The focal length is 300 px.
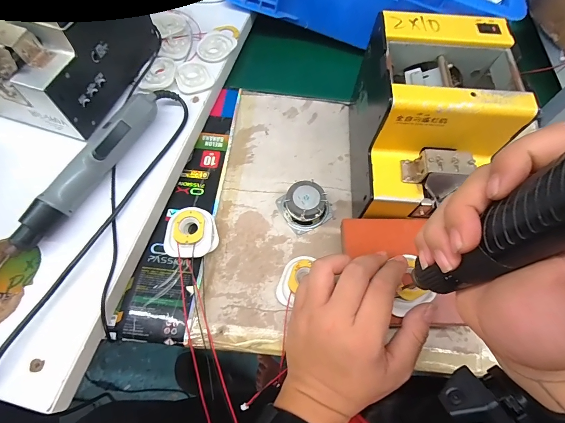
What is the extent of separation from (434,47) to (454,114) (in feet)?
0.286

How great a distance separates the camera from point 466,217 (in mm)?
165

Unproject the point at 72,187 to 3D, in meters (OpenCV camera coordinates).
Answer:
(-0.208, -0.024, 0.301)

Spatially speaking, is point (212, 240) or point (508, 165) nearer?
point (508, 165)

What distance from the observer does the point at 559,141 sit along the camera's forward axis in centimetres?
14.5

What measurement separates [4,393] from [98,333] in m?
0.074

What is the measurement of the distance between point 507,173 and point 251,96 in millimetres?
361

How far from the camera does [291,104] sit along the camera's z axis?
43.4cm

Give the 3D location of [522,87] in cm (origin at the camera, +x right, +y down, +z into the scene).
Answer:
(21.4, -11.1, 27.2)

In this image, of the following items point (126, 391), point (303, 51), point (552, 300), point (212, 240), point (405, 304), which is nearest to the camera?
point (552, 300)

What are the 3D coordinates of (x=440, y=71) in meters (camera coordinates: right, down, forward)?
(0.154, -0.137, 0.296)

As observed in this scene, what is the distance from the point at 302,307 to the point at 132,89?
351mm

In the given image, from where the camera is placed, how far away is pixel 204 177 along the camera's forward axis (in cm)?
38.7

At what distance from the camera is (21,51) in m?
0.295

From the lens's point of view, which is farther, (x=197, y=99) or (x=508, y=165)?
(x=197, y=99)

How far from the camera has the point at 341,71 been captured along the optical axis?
1.667ft

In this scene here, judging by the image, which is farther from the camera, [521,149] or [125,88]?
[125,88]

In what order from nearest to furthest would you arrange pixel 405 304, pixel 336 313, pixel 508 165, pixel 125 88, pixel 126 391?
pixel 508 165
pixel 336 313
pixel 405 304
pixel 125 88
pixel 126 391

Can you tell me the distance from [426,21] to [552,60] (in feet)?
1.120

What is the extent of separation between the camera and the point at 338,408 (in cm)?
24.8

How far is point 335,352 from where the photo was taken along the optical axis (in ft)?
0.788

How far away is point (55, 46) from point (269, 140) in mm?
248

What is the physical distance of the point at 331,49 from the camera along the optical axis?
0.502m
